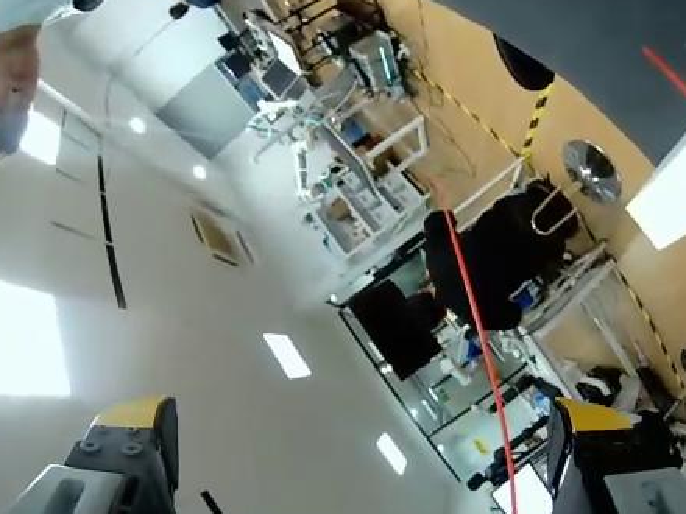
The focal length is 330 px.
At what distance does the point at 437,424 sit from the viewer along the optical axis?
17.456 ft

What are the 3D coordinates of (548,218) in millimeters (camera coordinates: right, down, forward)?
(801, -154, 1106)

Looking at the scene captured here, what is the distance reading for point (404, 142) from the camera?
363.2 cm

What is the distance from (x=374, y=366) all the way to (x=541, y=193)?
5534mm

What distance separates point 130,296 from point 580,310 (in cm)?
359.7

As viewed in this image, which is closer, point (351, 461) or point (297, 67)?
point (297, 67)

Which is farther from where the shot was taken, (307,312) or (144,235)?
(307,312)

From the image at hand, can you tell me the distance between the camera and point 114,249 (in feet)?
7.035

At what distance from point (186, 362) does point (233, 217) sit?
333.0 cm

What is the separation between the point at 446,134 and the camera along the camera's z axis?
257.9 cm

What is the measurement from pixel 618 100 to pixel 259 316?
3.889 m

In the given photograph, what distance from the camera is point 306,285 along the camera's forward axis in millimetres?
5194

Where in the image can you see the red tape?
(495, 382)

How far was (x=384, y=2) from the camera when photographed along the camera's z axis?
5.739 feet

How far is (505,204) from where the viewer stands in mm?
1307

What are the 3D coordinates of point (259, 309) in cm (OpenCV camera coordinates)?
(-103.2, 63.8, 393.7)

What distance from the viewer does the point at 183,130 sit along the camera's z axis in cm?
517.4

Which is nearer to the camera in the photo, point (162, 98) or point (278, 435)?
point (278, 435)
